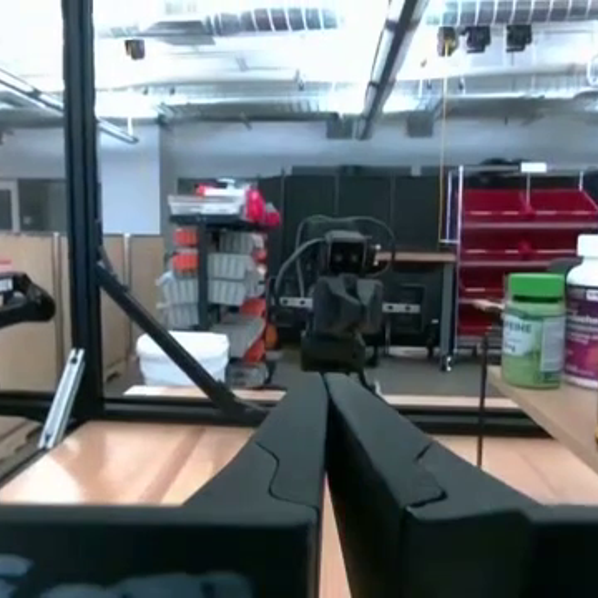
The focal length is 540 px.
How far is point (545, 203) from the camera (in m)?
3.923
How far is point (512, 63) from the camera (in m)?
4.178
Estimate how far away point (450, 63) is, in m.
4.237
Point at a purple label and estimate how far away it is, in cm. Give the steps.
Position in the image: (585, 306)
Edges: (581, 377), (586, 287)
Size in the image = √((586 - 581)² + (377 - 287)²) = 90 px
Physical size ≈ 7.5 cm
Distance from the camera = focal length · physical size / size in the image = 540 · 7.5 / 90 = 45.0 cm
